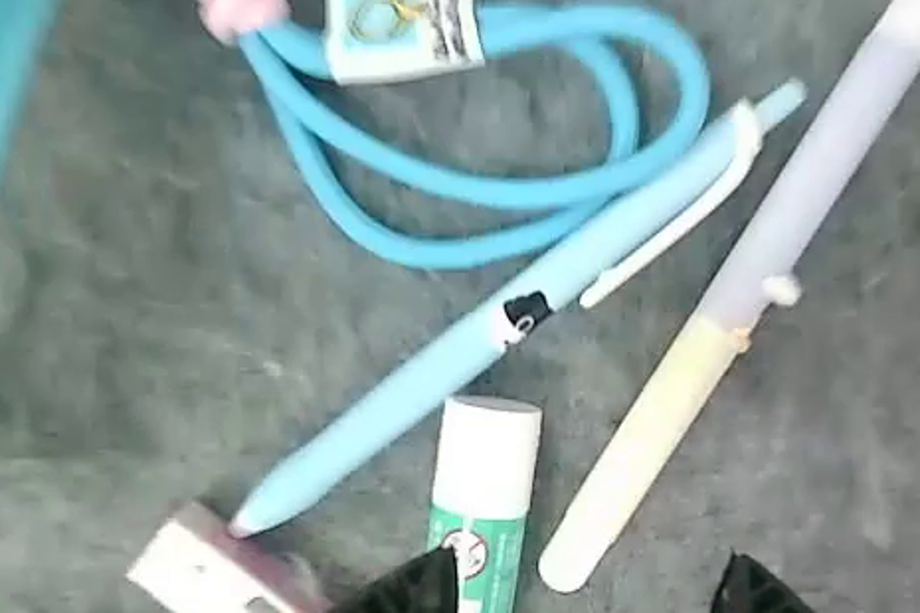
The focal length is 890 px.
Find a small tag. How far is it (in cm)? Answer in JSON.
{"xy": [402, 8], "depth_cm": 18.1}
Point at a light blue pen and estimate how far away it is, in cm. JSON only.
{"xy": [517, 331], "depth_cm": 18.8}
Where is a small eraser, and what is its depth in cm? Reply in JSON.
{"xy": [232, 590], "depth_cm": 18.9}
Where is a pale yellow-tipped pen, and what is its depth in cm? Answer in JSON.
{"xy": [754, 271], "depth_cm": 18.9}
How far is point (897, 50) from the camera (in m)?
0.184
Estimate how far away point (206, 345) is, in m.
0.204
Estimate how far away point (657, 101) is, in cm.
19.6
